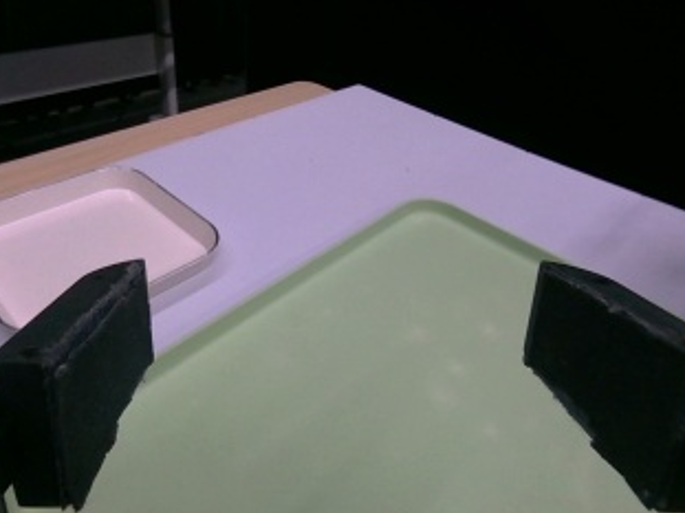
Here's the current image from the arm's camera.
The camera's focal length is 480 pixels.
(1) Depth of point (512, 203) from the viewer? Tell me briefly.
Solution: Measured from the camera, point (512, 203) is 48.2 centimeters away.
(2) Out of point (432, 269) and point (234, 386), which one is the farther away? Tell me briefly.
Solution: Comparing how far point (432, 269) and point (234, 386) are from the camera, the farther is point (432, 269).
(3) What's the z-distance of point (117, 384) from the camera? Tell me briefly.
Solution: In this image, the depth of point (117, 384) is roughly 7.4 centimeters.
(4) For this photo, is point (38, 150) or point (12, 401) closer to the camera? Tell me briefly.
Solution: Of point (12, 401) and point (38, 150), the one nearer the lens is point (12, 401).
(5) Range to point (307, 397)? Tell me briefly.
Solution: Along the camera's viewing axis, point (307, 397) is 27.1 centimeters out.
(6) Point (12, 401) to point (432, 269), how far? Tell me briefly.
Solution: Point (12, 401) and point (432, 269) are 34.0 centimeters apart.
